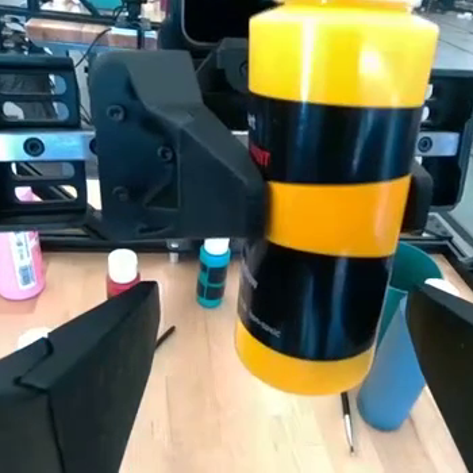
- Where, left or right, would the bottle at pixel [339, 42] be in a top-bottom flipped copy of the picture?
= right
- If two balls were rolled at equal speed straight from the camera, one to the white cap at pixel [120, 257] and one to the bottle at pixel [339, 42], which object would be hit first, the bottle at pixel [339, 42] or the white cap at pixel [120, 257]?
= the bottle
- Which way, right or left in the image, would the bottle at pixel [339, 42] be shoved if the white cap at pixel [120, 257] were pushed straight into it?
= right
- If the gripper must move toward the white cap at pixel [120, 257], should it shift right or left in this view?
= left
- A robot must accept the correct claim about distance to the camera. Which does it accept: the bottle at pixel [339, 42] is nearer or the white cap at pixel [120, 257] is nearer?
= the bottle is nearer
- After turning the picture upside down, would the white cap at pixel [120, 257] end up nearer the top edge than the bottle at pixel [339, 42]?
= yes
